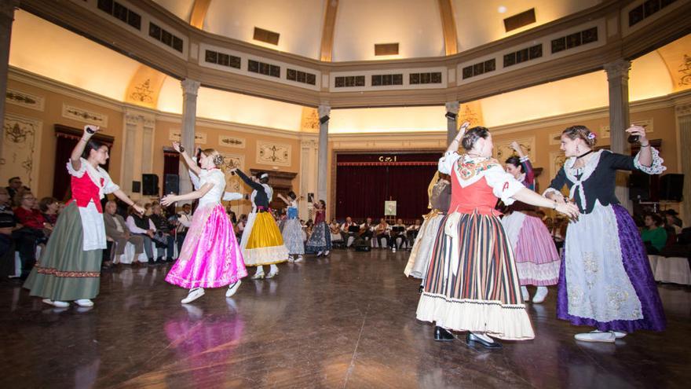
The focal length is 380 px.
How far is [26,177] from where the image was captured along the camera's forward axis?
29.2 feet

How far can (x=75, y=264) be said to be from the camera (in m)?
3.25

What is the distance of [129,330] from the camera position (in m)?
2.61

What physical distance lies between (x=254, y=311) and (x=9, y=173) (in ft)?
28.6

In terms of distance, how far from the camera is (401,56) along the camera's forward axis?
506 inches

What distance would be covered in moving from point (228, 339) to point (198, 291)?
1.31m

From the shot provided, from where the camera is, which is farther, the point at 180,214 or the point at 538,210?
the point at 180,214

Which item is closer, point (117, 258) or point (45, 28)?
point (117, 258)

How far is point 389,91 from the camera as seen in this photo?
40.8 feet

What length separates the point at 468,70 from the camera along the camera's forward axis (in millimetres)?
11906

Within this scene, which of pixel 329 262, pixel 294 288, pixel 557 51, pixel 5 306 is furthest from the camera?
pixel 557 51

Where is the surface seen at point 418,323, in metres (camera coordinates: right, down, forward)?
(0.57, 0.99, 2.95)

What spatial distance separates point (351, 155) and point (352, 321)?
12.7 m

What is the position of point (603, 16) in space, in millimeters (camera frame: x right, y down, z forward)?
(6239, -4292, 9266)

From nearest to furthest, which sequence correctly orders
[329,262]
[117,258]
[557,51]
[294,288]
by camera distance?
[294,288], [117,258], [329,262], [557,51]

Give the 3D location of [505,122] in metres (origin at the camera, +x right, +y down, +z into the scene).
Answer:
(5.69, -2.54, 13.64)

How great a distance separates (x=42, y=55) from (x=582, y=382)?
473 inches

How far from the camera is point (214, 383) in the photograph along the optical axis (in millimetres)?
1770

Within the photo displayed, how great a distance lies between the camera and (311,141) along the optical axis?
49.6ft

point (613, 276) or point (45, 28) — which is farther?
point (45, 28)

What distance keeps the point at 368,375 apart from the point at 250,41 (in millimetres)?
12069

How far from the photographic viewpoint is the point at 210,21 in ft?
37.2

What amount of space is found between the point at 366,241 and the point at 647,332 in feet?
31.1
